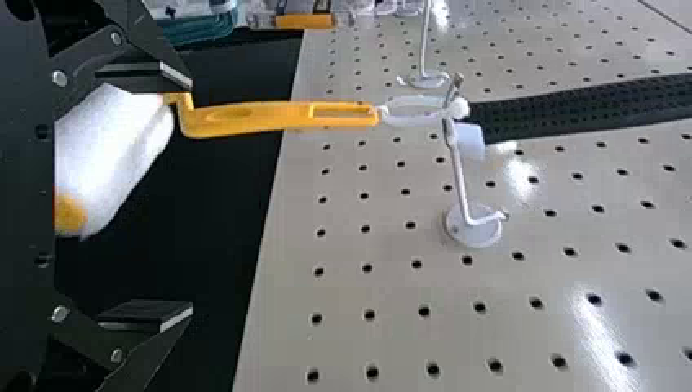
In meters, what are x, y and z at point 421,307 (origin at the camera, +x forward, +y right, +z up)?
(0.191, 0.038, -0.061)

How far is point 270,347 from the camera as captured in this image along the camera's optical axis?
18.5 cm

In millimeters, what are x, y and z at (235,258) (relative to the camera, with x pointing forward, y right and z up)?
(241, -79, -44)

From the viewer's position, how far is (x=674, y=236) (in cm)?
20.0

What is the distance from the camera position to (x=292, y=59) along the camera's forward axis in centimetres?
46.7

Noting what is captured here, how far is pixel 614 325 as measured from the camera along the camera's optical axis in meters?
0.172

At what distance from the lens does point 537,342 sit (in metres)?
0.171

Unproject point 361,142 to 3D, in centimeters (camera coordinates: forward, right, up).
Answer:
(29.3, 0.8, 4.2)

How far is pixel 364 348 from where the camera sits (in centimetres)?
17.9

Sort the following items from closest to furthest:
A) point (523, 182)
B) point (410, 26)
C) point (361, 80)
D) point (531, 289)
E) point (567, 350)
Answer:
1. point (567, 350)
2. point (531, 289)
3. point (523, 182)
4. point (361, 80)
5. point (410, 26)

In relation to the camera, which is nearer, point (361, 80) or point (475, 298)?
point (475, 298)

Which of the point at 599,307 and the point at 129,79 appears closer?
the point at 129,79

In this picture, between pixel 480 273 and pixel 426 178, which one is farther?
pixel 426 178

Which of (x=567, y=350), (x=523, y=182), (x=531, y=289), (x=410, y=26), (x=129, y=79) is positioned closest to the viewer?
(x=129, y=79)

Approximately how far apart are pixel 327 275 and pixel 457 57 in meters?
0.276

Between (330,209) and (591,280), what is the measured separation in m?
0.158

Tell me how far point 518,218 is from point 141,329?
0.206m

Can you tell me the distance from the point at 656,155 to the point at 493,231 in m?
0.136

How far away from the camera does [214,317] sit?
0.213m

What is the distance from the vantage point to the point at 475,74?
34.1cm

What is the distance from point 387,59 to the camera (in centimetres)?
38.3

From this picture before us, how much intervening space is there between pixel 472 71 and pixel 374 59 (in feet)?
0.346

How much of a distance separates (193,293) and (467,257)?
6.80 inches
